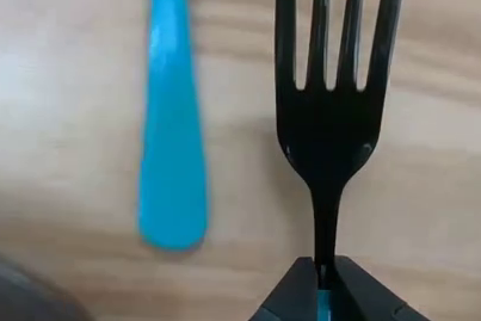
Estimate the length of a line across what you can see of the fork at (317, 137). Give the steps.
True size ≈ 2.4 cm
Endpoints: (279, 136), (378, 139)
Size in the image = √((378 − 279)² + (139 − 136)²) = 99 px
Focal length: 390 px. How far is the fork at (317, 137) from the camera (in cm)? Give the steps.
Depth = focal length × true size ÷ size in the image = 390 × 2.4 ÷ 99 = 9.5 cm
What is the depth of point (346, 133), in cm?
9.3
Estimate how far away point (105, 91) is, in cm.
10.6
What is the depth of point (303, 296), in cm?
7.7
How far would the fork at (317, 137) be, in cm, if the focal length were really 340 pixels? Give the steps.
Depth = focal length × true size ÷ size in the image = 340 × 2.4 ÷ 99 = 8.2 cm
